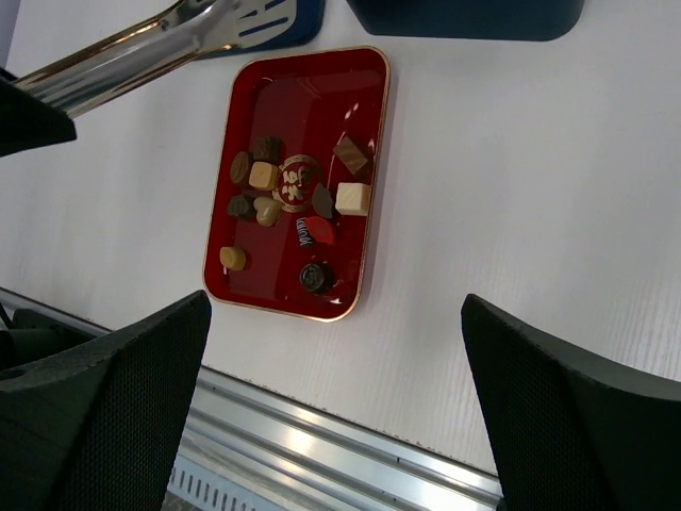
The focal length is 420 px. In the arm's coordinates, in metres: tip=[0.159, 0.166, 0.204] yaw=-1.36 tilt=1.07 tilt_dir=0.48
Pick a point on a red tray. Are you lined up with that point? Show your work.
Red tray: at (311, 100)
Where the gripper would land if lowered straight down: (447, 310)
Gap right in the picture ≈ -0.122 m
Gap up in the picture ≈ 0.198 m
Picture right, in the arm's axes = (cos(yaw), sin(yaw)) = (cos(-1.36), sin(-1.36)) = (0.209, -0.978)
Picture up, in the arm's axes = (-sin(yaw), cos(yaw)) = (0.978, 0.209)
Move = gap right × picture right + gap up × picture up = -0.122 × (0.209, -0.978) + 0.198 × (0.978, 0.209) = (0.168, 0.161) m
New position = tip + move = (0.159, 0.166) + (0.168, 0.161) = (0.327, 0.327) m
Length of the move = √(0.168² + 0.161²) = 0.233 m
Lined up (within 0.02 m)? 0.233 ≥ 0.02, so no
